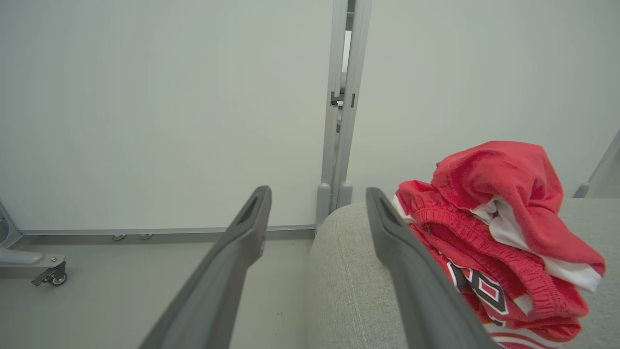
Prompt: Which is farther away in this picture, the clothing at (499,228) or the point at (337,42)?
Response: The point at (337,42).

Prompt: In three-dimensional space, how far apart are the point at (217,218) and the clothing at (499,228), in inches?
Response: Approx. 26.5 inches.

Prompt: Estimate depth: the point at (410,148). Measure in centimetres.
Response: Approx. 66.2 centimetres.

